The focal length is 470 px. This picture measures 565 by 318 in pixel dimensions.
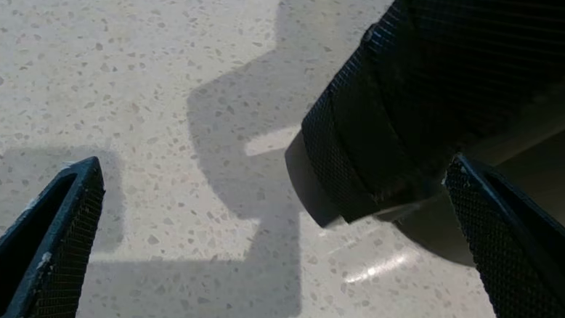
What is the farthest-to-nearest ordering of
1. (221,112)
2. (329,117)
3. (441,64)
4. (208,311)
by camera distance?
(221,112)
(208,311)
(329,117)
(441,64)

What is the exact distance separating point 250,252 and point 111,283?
0.06m

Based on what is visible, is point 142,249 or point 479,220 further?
point 142,249

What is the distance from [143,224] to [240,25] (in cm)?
11.8

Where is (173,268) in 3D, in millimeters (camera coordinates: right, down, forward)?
(-49, 49, 200)

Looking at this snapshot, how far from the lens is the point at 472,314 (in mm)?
222

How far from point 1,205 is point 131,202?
0.06m

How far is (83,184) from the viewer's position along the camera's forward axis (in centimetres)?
10.2

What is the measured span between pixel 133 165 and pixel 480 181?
0.15 m

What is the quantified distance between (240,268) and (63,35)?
0.480ft

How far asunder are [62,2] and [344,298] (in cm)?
20.4

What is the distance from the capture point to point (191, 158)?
0.22 meters

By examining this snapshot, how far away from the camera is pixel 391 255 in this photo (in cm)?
22.4

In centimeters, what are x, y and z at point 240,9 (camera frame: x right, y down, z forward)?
(-2.4, -8.1, 25.5)

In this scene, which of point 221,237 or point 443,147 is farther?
point 221,237

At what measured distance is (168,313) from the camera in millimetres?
193

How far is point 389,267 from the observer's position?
0.22 metres

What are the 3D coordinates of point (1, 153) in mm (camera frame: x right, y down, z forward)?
(-130, -3, 201)

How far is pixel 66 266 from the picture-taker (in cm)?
8.9

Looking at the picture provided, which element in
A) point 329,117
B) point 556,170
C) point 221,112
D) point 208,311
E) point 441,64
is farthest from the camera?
point 221,112

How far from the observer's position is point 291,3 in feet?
0.86

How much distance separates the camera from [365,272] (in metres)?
0.22

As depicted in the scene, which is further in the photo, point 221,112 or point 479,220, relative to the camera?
point 221,112
